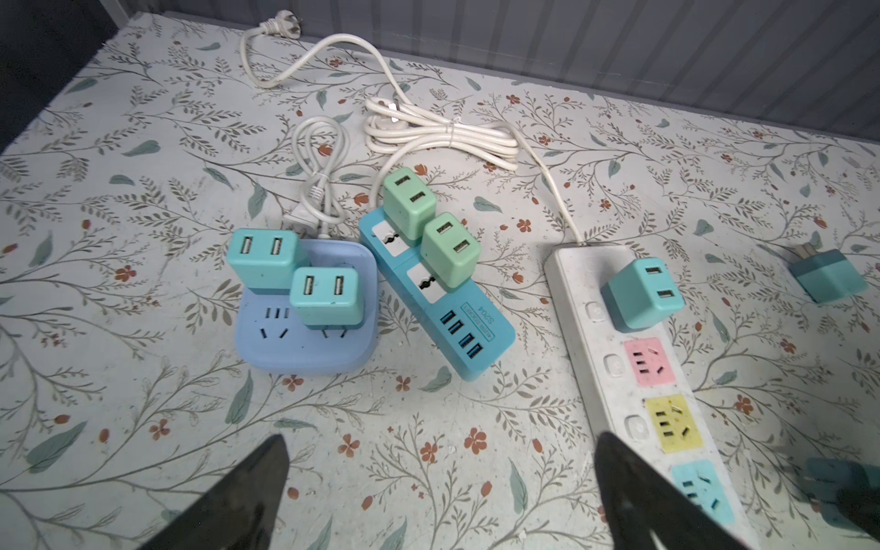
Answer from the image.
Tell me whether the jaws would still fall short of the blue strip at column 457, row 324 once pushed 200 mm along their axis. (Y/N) N
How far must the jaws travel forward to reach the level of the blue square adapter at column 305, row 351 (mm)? 111 mm
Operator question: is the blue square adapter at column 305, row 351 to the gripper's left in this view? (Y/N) Y
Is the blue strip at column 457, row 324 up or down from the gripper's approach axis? down
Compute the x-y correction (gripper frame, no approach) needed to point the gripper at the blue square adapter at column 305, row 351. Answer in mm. 92 mm left / 55 mm down
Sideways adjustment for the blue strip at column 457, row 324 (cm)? 1.6 cm right
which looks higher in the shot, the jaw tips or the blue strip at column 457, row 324 the blue strip at column 457, row 324
